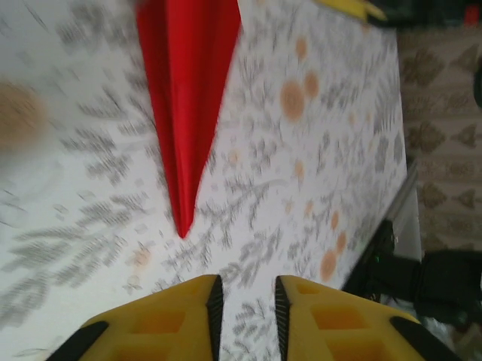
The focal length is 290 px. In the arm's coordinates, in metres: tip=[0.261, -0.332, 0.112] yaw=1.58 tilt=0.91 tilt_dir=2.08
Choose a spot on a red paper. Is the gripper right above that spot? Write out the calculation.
Red paper: pixel (188, 37)
Going straight down, the gripper lands at: (113, 238)
Error right in the image ~ 0.046 m
Error up in the image ~ 0.118 m
Image right, in the arm's axes = (cos(yaw), sin(yaw)) = (cos(1.58), sin(1.58)) = (-0.009, 1.000)
Image up, in the arm's axes = (-sin(yaw), cos(yaw)) = (-1.000, -0.009)
Move = error right * image right + error up * image up = 0.046 * (-0.009, 1.000) + 0.118 * (-1.000, -0.009) = (-0.118, 0.045) m
Goal = tip + move = (0.261, -0.332) + (-0.118, 0.045) = (0.143, -0.287) m
Length of the move = sqrt((-0.118)**2 + 0.045**2) = 0.126 m
Lined up (within 0.02 m)? 0.126 >= 0.02, so no
